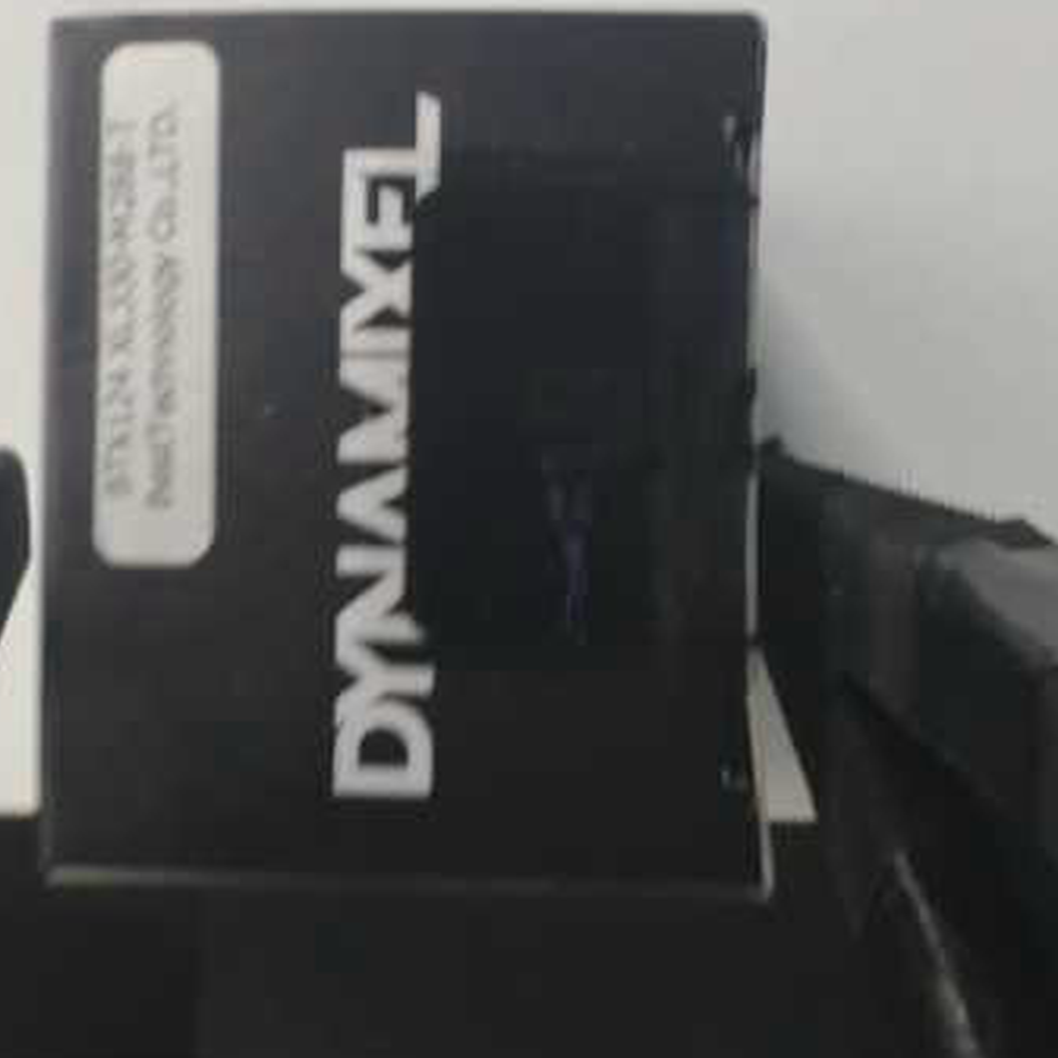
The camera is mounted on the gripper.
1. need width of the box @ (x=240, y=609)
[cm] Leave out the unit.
4.8
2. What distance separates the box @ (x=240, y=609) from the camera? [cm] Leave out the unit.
13.0
